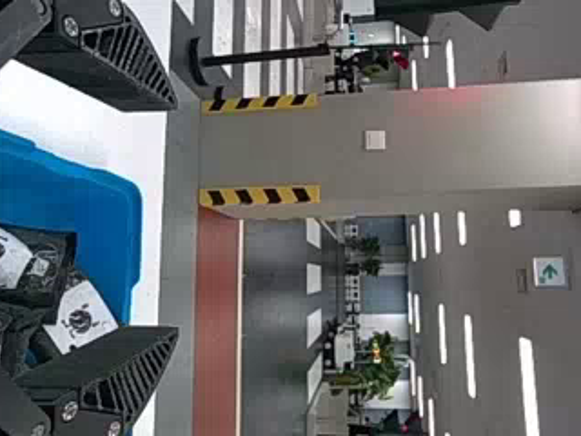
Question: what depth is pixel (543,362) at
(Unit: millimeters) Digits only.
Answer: 3535

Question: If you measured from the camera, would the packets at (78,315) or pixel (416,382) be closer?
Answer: packets at (78,315)

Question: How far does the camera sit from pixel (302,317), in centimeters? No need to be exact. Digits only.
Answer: 660

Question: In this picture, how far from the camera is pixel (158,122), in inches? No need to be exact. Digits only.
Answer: 28

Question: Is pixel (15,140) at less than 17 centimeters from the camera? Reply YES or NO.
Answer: NO

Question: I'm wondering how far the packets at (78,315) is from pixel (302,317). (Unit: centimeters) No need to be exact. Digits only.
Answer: 639

